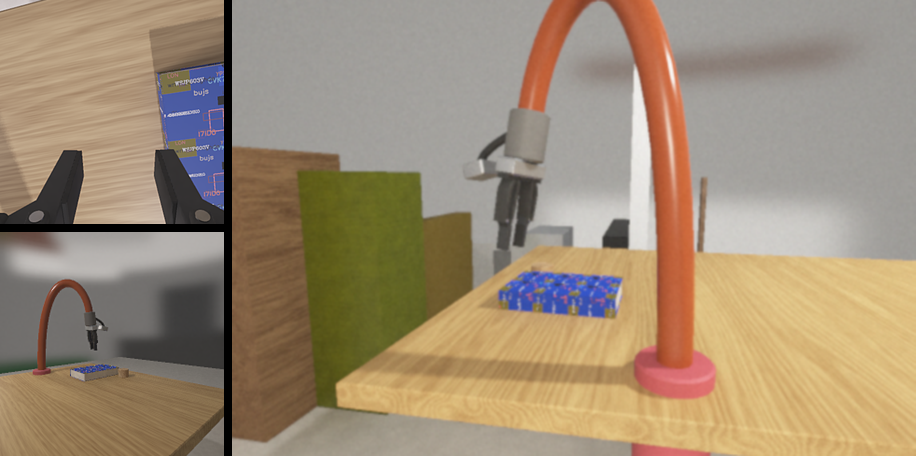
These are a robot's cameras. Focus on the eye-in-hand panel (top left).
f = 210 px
From the lens, the book at pixel x=220, y=130 is about 0.188 meters away.
The lateral shift required before the jaws line up with the book at pixel x=220, y=130 is 0.089 meters to the right.
